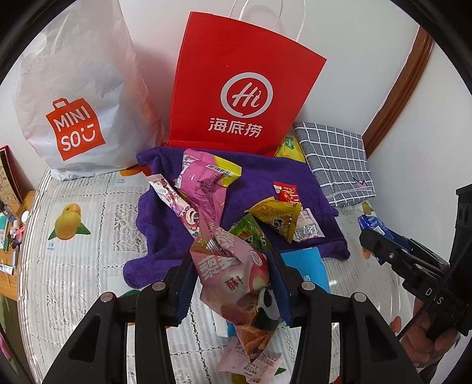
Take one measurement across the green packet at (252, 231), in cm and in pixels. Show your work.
Actual size: about 5.3 cm
Endpoints: (237, 221), (270, 243)
Size in pixels = sqrt((270 - 237)^2 + (243 - 221)^2) = 40 px
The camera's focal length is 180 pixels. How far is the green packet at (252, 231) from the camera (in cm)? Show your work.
Distance from the camera = focal length * actual size / size in pixels = 180 * 5.3 / 40 = 23.9 cm
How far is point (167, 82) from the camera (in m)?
0.288
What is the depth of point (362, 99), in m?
0.407
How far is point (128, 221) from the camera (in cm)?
23.5
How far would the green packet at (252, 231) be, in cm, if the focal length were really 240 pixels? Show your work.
Distance from the camera = focal length * actual size / size in pixels = 240 * 5.3 / 40 = 31.8 cm
